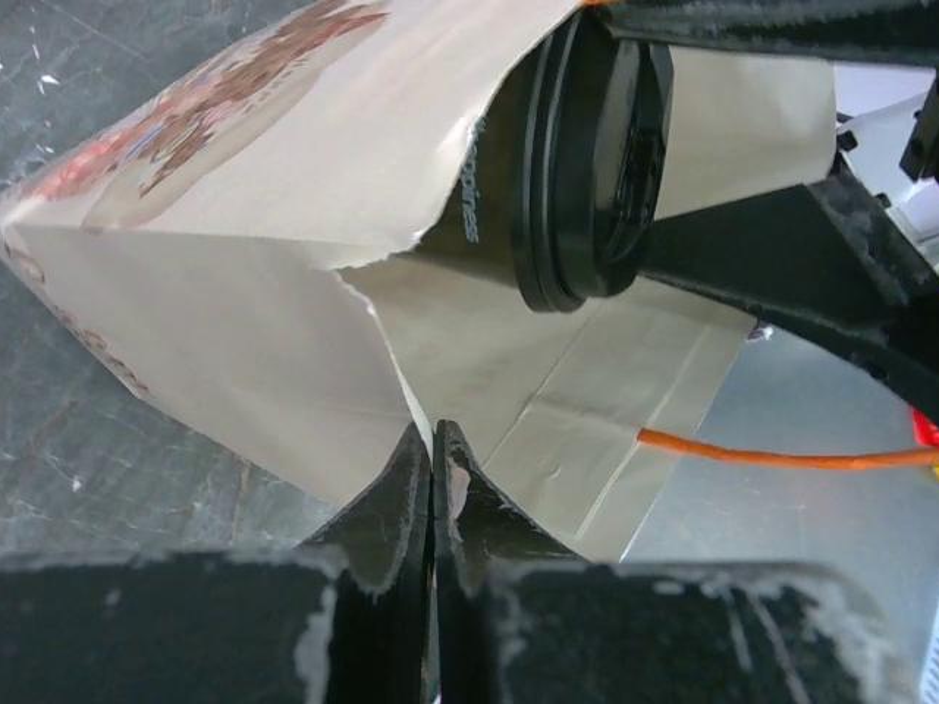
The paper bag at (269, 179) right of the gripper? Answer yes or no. no
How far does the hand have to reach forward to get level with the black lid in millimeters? roughly 53 mm
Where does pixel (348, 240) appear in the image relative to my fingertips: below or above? above
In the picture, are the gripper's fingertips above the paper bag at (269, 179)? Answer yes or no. no
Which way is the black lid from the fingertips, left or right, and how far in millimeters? right 37 mm
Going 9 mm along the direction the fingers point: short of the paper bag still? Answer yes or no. yes
